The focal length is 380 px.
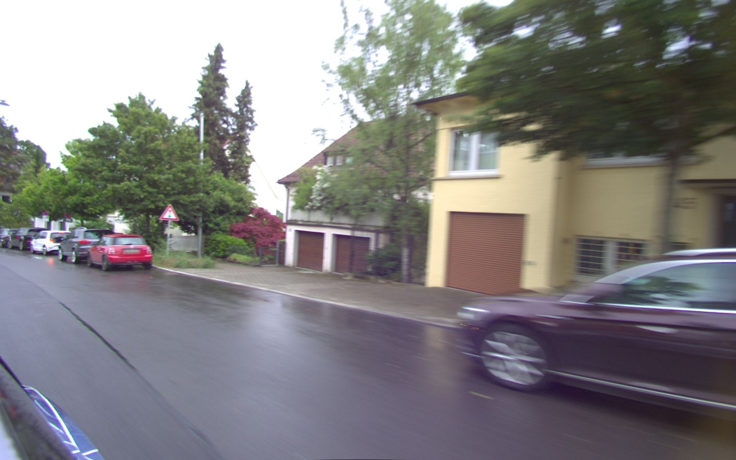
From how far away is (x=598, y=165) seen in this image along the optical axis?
9775mm

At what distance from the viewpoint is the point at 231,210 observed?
935 inches

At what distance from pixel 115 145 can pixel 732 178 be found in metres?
22.8

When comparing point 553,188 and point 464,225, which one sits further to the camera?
point 464,225

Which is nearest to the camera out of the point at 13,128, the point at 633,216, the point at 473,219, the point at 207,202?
the point at 633,216

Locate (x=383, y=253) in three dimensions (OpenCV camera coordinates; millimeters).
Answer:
(839, 940, 15085)

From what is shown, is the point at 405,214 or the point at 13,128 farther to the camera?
the point at 13,128

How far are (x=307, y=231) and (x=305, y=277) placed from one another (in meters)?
4.47

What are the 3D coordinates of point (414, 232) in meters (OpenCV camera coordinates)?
(2.01, 0.14, 14.72)

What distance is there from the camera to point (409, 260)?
12.9m

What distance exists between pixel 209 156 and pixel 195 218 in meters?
4.90

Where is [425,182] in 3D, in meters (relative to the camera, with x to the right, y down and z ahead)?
(2.52, -1.79, 15.28)

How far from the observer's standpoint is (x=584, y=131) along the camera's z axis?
6360mm

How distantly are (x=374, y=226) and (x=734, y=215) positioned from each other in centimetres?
1094

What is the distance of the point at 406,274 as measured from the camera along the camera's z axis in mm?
14032

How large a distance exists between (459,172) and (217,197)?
52.6 feet

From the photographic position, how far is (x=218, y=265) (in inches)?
688

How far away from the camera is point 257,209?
23.4 meters

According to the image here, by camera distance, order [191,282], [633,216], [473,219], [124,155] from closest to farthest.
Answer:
1. [633,216]
2. [473,219]
3. [191,282]
4. [124,155]

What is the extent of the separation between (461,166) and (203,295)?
1740 centimetres

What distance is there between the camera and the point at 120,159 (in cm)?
1804

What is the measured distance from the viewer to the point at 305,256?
19869mm

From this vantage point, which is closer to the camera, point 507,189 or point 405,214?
point 507,189
